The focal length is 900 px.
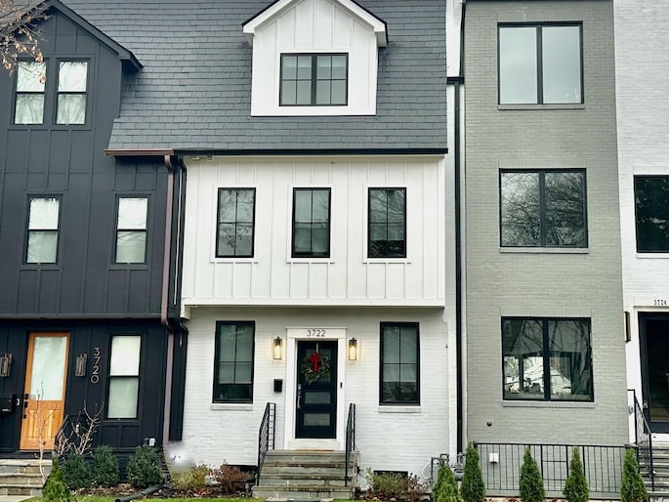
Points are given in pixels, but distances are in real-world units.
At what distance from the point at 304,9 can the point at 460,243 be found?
563 cm

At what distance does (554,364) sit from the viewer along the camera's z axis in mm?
16770

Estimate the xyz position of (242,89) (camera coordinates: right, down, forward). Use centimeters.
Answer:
(-185, -326, 1814)

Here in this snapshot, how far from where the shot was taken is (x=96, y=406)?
665 inches

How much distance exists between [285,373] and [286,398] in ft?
1.55

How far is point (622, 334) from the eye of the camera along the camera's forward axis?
54.3ft

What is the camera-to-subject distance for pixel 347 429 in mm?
16479

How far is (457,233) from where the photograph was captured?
691 inches

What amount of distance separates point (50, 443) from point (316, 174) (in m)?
6.99

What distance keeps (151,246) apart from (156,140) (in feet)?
6.77

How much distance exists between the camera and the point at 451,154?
58.8 feet

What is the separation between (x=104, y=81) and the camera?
17679 millimetres

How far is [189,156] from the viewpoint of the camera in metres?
17.3

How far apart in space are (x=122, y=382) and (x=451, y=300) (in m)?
6.39

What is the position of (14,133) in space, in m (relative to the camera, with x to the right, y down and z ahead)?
(-6.22, -2.29, 17.64)

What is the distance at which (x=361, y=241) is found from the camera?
16.9 m

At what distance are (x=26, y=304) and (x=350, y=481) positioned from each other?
269 inches

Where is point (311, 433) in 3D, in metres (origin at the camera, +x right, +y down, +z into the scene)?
(-0.43, 3.41, 17.01)
